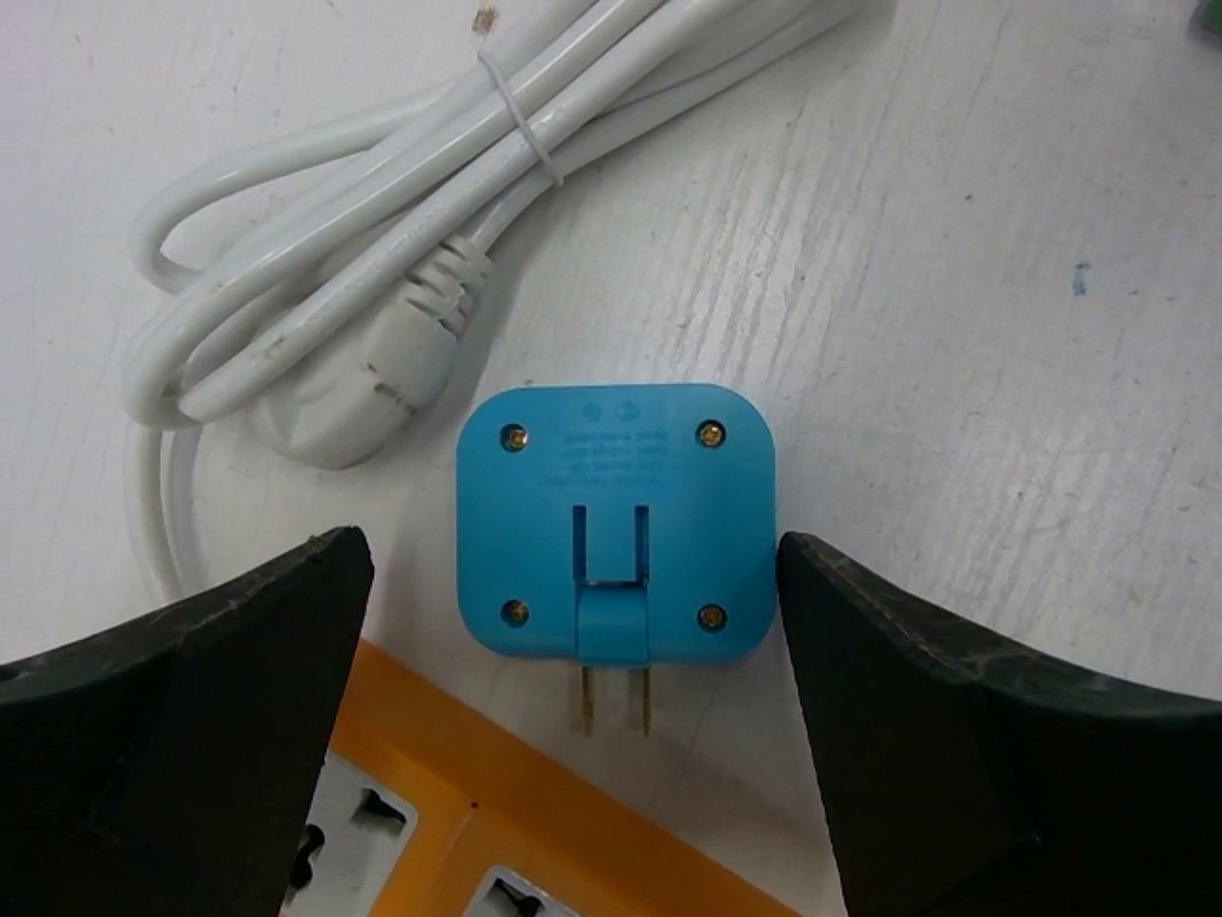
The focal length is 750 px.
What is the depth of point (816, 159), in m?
0.159
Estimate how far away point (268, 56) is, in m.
0.181
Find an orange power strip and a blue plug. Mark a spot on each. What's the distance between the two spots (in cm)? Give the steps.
Orange power strip: at (480, 824), depth ≈ 13.9 cm
Blue plug: at (615, 545), depth ≈ 15.0 cm
Gap across the image ≈ 5.7 cm
Depth gap = 15.0 - 13.9 = 1.1 cm
Distance = √(gap across the image² + depth gap²) = √(5.7² + 1.1²) = 5.8 cm
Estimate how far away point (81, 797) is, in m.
0.070
